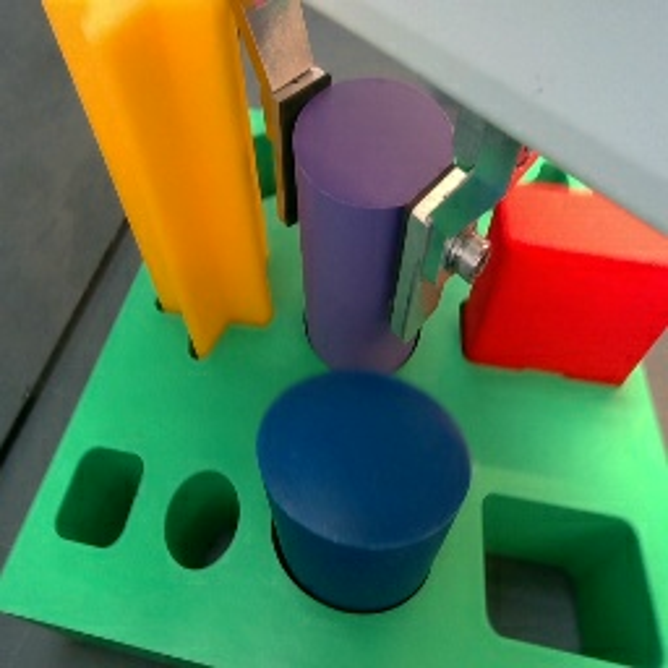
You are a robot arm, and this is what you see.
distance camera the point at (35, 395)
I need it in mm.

232 millimeters

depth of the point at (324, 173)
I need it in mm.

122 millimeters

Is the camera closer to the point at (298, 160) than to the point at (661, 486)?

Yes

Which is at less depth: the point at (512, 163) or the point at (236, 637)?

The point at (512, 163)

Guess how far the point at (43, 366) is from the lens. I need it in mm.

234 millimeters

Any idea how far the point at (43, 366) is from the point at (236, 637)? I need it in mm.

181 millimeters

